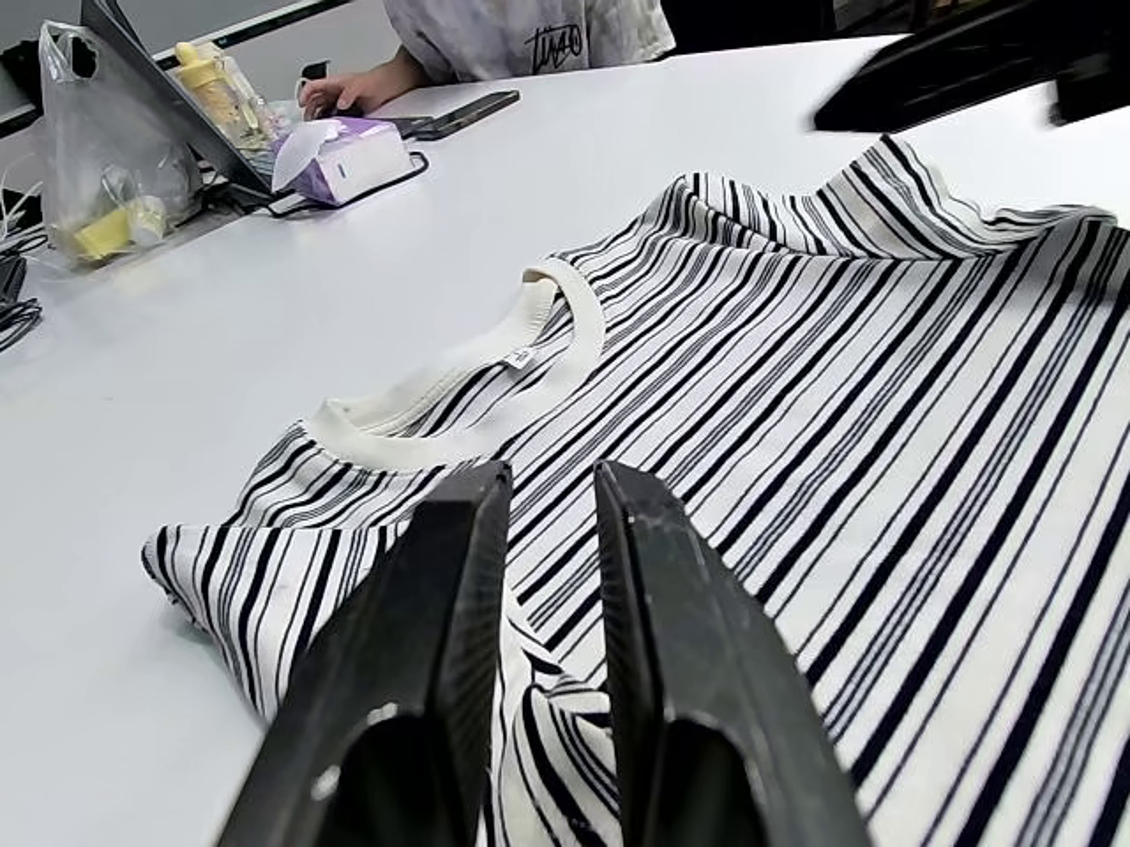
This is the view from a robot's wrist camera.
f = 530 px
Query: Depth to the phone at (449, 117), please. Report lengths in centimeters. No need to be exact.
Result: approximately 72 cm
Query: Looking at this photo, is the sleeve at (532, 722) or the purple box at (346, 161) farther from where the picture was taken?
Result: the purple box
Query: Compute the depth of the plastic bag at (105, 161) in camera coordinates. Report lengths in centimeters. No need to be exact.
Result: approximately 62 cm
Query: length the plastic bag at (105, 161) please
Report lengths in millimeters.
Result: approximately 208 mm
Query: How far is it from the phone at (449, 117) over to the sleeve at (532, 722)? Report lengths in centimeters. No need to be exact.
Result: approximately 80 cm
